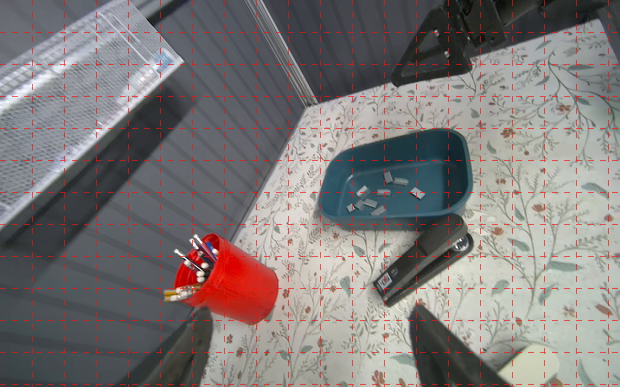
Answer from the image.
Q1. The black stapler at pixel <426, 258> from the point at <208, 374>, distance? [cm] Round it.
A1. My estimate is 44 cm.

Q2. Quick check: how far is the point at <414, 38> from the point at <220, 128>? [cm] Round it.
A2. It's about 53 cm.

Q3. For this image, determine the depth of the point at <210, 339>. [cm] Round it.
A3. Approximately 9 cm.

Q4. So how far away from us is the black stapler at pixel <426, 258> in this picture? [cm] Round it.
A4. Estimated at 28 cm.

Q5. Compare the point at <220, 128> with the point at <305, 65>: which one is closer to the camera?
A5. It's the point at <220, 128>.

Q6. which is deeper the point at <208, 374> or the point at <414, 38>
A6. The point at <208, 374> is further away.

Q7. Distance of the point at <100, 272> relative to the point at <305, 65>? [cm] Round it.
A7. I'd say 79 cm.

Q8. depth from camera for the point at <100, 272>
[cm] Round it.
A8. Somewhere near 43 cm.

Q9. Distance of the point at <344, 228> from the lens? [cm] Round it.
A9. 43 cm or so.

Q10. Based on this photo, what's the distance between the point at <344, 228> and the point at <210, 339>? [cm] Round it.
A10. Around 35 cm.

